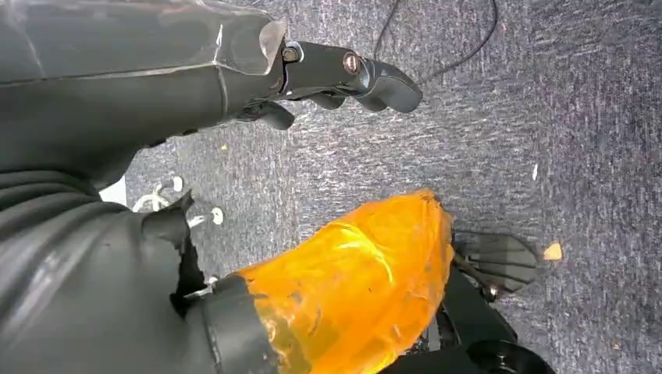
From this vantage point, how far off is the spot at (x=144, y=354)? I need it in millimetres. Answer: About 83 millimetres.
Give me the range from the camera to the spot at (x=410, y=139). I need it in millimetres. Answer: About 583 millimetres.
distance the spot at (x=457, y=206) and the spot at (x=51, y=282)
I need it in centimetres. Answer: About 54.1 centimetres.
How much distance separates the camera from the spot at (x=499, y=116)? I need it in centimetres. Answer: About 50.7 centimetres.
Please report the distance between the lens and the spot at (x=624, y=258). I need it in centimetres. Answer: About 44.1 centimetres.
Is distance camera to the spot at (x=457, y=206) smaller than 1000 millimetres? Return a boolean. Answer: True
